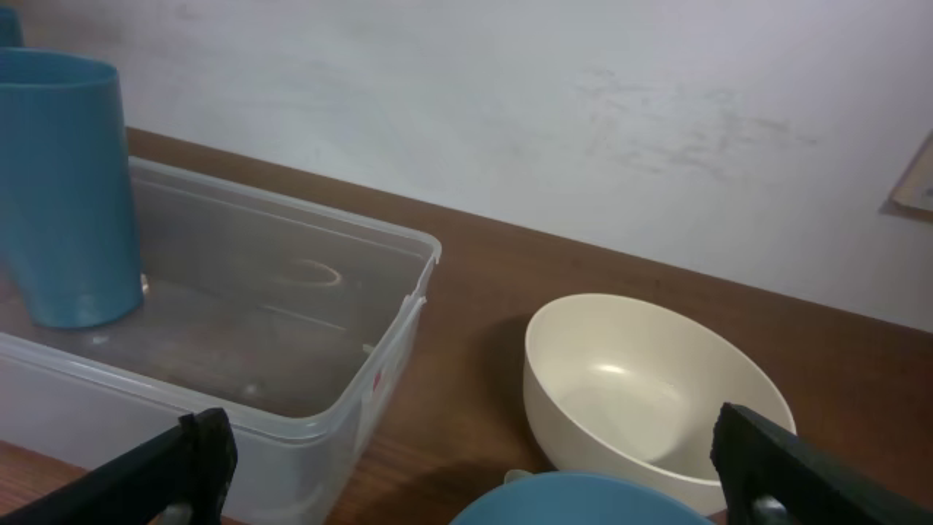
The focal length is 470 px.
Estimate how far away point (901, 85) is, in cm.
47.0
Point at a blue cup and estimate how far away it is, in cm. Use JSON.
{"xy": [69, 238], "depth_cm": 29.2}
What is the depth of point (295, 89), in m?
0.623
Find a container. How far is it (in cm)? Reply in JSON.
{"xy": [267, 334], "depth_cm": 36.4}
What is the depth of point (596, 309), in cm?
37.1
